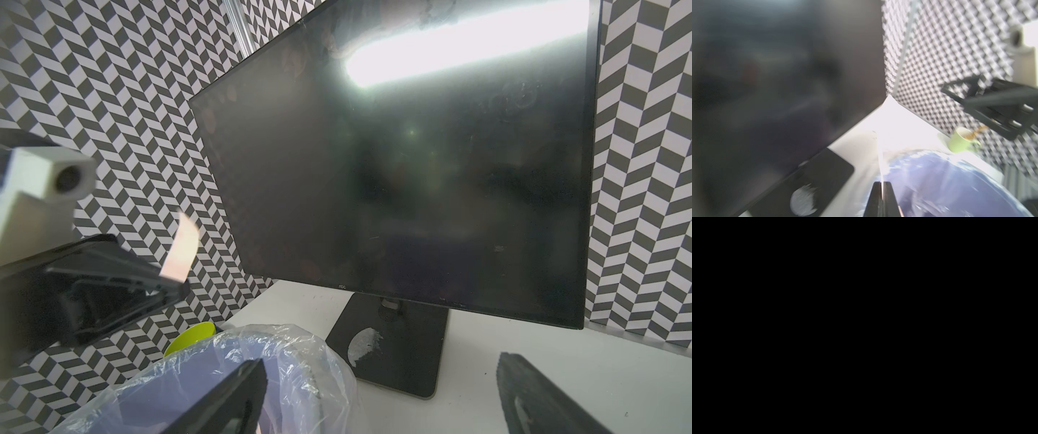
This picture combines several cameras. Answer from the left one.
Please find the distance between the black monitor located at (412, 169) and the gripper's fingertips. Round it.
9 inches.

